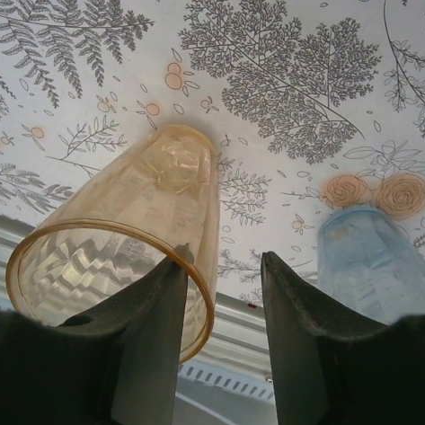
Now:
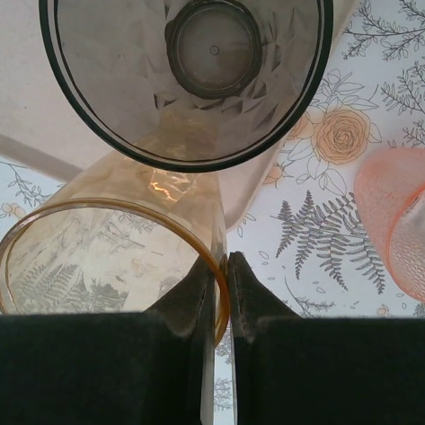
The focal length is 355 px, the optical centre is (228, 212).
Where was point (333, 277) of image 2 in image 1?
out of view
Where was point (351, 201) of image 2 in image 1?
out of view
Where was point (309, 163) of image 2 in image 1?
out of view
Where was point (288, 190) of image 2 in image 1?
out of view
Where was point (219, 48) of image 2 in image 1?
out of view
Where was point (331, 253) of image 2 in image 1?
out of view
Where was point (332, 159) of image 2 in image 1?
out of view
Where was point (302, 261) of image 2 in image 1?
out of view
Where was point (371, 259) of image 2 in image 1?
out of view
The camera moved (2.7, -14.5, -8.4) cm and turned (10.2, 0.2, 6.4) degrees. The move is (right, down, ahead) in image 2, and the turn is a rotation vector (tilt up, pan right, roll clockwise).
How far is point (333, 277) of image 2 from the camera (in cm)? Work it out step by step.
In image 1: out of view, so can't triangulate
Estimated depth ≈ 29.4 cm
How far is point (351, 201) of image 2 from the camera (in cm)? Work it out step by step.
In image 1: out of view, so can't triangulate
Estimated depth ≈ 26.8 cm
